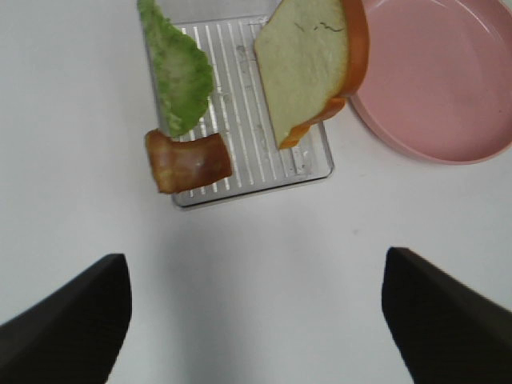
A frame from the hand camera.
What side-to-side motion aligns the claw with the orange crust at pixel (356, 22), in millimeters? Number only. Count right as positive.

67

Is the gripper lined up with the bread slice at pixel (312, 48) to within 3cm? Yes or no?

No.

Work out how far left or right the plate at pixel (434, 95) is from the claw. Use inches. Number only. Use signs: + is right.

7.5

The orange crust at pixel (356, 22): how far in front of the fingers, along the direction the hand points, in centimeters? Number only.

16.8

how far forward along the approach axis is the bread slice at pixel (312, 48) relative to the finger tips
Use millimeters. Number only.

202

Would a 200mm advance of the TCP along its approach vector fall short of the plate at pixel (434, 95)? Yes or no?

Yes.

